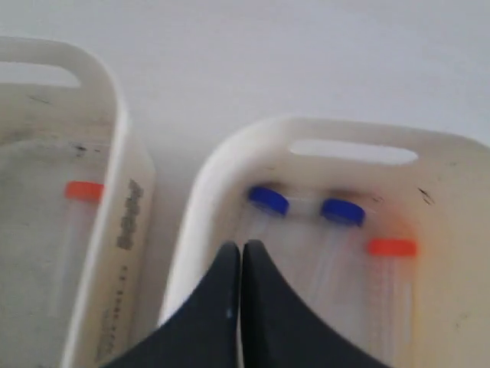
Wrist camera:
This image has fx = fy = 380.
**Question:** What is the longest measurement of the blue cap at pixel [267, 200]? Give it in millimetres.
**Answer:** 35 millimetres

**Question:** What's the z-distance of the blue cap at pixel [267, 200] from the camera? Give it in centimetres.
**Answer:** 30.0 centimetres

